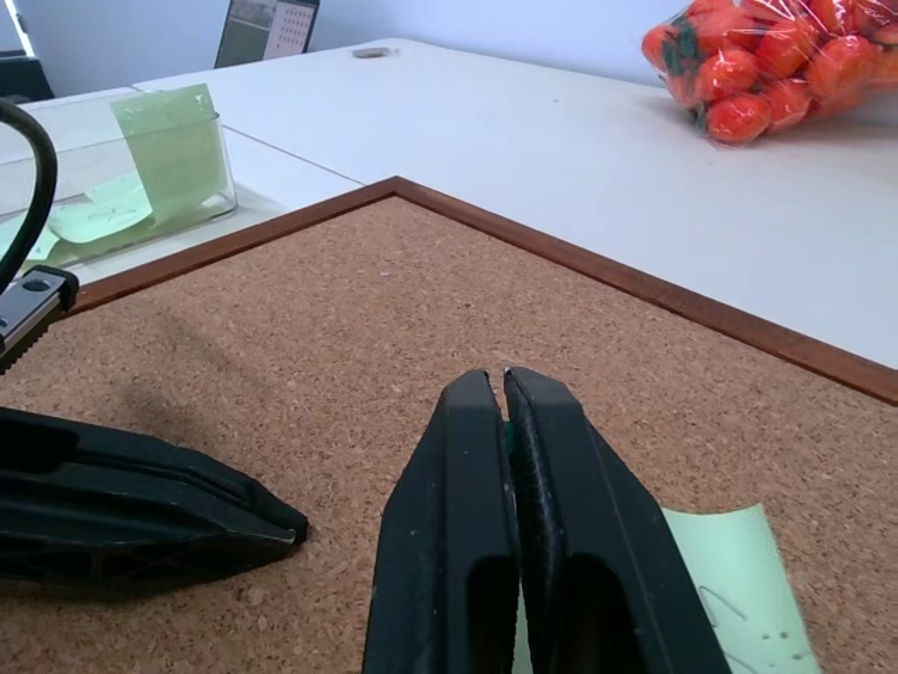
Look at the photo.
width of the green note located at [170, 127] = 4.9 cm
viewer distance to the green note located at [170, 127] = 29.1 cm
